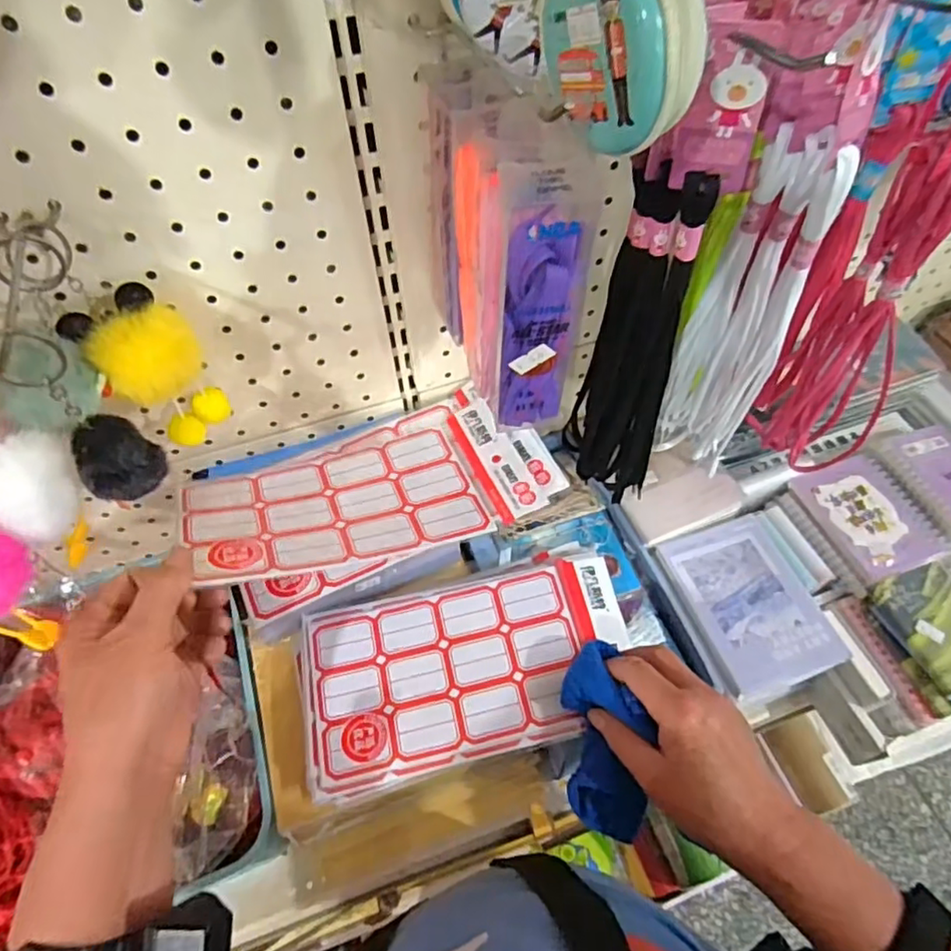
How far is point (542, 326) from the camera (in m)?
0.296
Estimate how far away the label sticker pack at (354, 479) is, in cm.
44.2
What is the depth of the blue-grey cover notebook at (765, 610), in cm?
53.6
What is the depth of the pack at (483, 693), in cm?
46.9
